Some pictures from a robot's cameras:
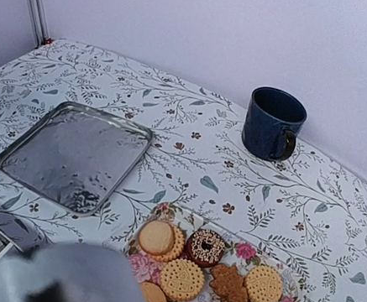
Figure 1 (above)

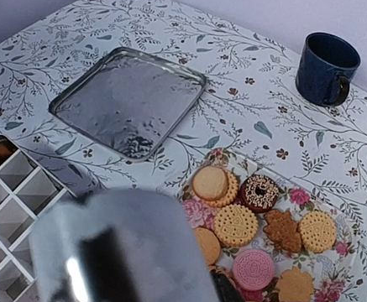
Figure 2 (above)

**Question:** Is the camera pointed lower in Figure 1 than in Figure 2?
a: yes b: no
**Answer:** b: no

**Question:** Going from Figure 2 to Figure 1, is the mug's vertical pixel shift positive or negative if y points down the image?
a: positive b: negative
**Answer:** a: positive

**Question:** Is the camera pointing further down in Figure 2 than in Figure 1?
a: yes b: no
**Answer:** a: yes

